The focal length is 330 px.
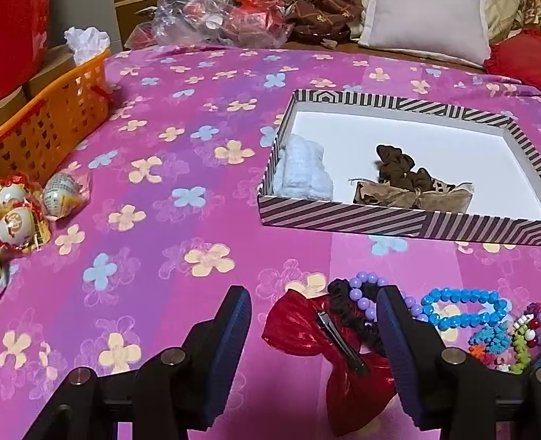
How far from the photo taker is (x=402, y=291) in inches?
9.18

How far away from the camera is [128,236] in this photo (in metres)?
0.307

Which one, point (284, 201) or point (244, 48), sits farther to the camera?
point (244, 48)

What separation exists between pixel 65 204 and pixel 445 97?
22.41 inches

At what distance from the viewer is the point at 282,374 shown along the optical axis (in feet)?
0.679

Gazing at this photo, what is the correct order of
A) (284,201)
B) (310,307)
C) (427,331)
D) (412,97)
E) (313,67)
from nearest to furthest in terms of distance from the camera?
(427,331) < (310,307) < (284,201) < (412,97) < (313,67)

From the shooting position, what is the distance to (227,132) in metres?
0.430

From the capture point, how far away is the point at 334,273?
26.3 centimetres

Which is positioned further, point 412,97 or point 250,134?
point 412,97

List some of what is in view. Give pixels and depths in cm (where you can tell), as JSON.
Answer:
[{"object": "pale blue scrunchie", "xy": [304, 172], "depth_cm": 29.2}, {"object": "red bow clip", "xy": [341, 361], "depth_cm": 19.5}, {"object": "striped box", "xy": [416, 222], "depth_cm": 26.4}, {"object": "orange basket", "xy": [33, 129]}]

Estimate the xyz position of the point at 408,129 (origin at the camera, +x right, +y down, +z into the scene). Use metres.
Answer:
(0.187, -0.125, 0.408)

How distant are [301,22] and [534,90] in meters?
0.648

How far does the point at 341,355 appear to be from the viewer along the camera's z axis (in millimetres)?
197

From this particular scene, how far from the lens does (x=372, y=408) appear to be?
0.170 m

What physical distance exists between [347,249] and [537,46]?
2.935ft

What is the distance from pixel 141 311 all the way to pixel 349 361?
0.166 m

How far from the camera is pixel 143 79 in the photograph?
1.924 ft

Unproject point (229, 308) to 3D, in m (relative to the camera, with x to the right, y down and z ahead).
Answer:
(-0.015, 0.030, 0.109)
